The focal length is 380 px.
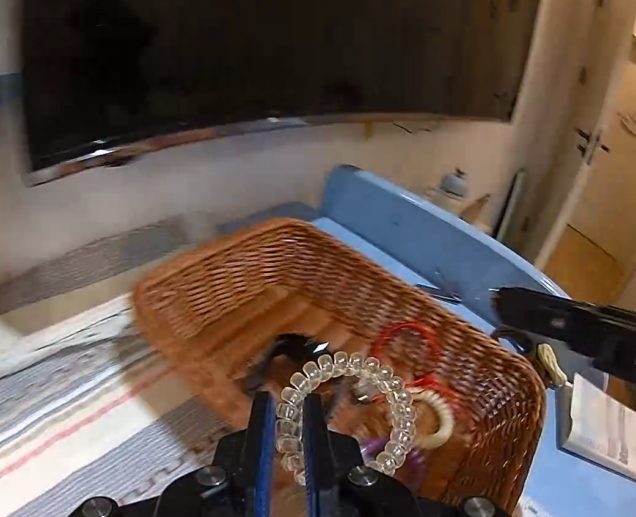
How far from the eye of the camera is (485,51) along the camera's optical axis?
1.719 feet

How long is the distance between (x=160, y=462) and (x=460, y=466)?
217mm

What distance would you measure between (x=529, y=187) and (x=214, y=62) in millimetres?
2201

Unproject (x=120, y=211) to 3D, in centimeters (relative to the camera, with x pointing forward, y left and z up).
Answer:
(33.4, 19.4, 5.2)

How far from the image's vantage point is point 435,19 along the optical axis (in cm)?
38.1

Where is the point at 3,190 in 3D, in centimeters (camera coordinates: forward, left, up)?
(22.7, 25.7, 6.7)

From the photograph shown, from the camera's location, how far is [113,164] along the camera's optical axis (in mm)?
207

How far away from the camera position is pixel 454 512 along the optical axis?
0.202 ft

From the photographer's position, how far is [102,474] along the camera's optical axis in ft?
0.618

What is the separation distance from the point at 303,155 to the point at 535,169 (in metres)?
1.978

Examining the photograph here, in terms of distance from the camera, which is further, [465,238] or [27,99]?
[465,238]

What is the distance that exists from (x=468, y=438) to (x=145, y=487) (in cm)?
24.3

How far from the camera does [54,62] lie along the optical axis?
5.69 inches

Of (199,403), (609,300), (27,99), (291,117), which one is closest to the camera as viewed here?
(27,99)

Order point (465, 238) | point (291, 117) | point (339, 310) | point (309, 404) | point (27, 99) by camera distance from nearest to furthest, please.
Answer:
1. point (309, 404)
2. point (27, 99)
3. point (291, 117)
4. point (339, 310)
5. point (465, 238)

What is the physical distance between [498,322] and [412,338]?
0.505 feet

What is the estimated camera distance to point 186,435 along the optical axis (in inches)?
9.03

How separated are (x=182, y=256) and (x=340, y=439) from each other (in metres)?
0.230

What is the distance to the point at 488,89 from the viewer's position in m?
0.603

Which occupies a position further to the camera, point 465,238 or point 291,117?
point 465,238

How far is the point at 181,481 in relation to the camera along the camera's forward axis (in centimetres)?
6.9

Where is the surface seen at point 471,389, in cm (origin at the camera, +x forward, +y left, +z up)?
(28.0, -13.0, -10.5)
